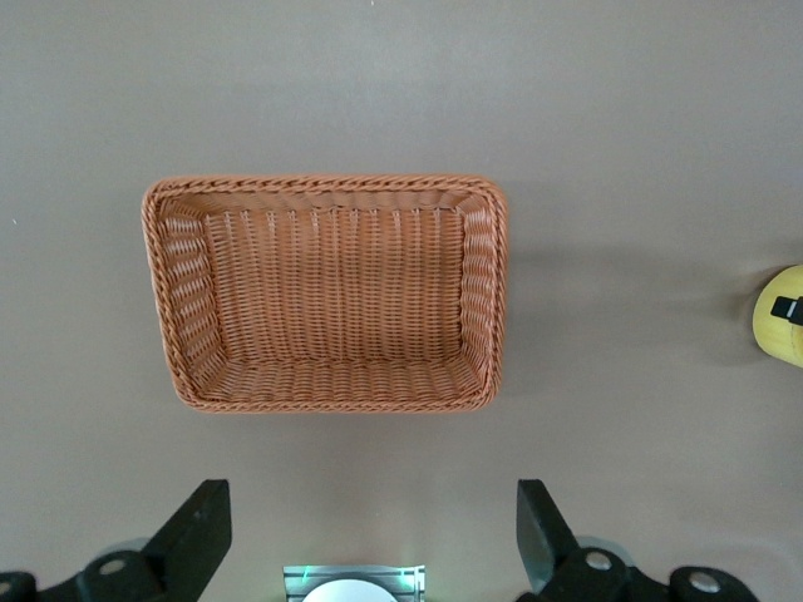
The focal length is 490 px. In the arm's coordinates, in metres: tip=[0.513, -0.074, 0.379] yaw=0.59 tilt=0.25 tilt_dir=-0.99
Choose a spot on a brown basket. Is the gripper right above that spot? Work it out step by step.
Brown basket: pixel (316, 294)
Spot straight below the gripper: (396, 247)
Gap right in the picture ≈ -0.089 m
Gap up in the picture ≈ -0.051 m
Picture right, in the arm's axes = (cos(yaw), sin(yaw)) = (cos(0.59), sin(0.59)) = (0.831, 0.556)
Picture up, in the arm's axes = (-sin(yaw), cos(yaw)) = (-0.556, 0.831)
Move = gap right * picture right + gap up * picture up = -0.089 * (0.831, 0.556) + (-0.051) * (-0.556, 0.831) = (-0.046, -0.092) m
Target = tip + move = (0.513, -0.074) + (-0.046, -0.092) = (0.467, -0.166) m
Length of the move = sqrt((-0.046)^2 + (-0.092)^2) = 0.103 m
Lined up (within 0.02 m)? 0.103 >= 0.02, so no
